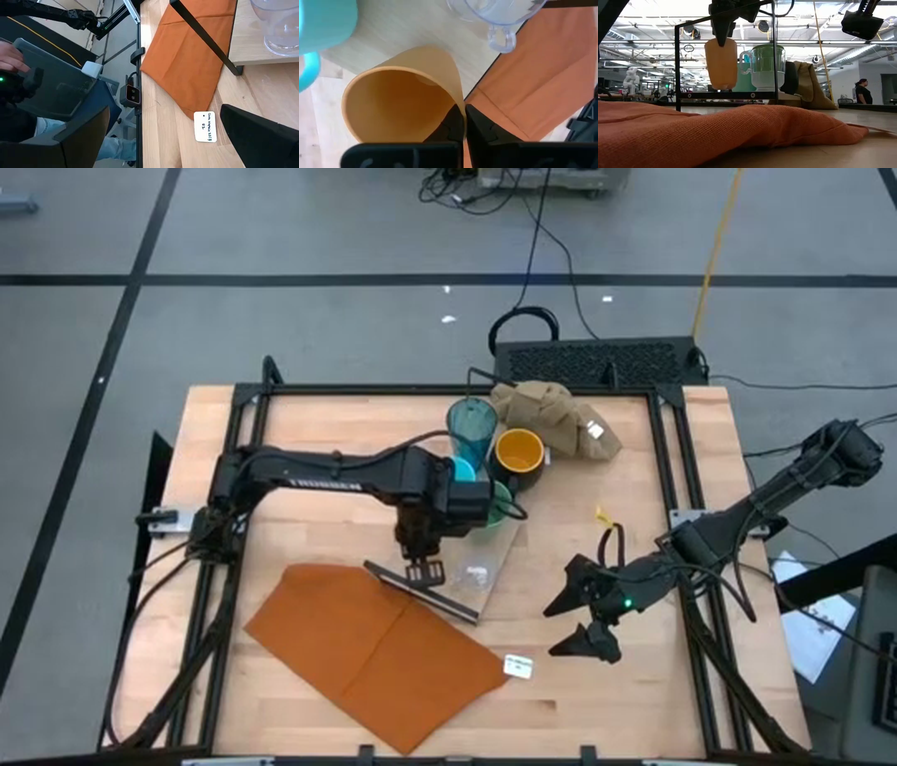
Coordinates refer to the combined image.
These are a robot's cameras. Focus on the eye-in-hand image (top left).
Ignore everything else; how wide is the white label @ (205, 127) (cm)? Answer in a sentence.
The white label @ (205, 127) measures 3.5 centimetres across.
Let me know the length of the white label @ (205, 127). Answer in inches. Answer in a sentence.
From one end to the other, the white label @ (205, 127) is roughly 1.9 inches.
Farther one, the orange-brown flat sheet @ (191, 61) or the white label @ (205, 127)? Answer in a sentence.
When the orange-brown flat sheet @ (191, 61) and the white label @ (205, 127) are compared by camera distance, the farther is the orange-brown flat sheet.
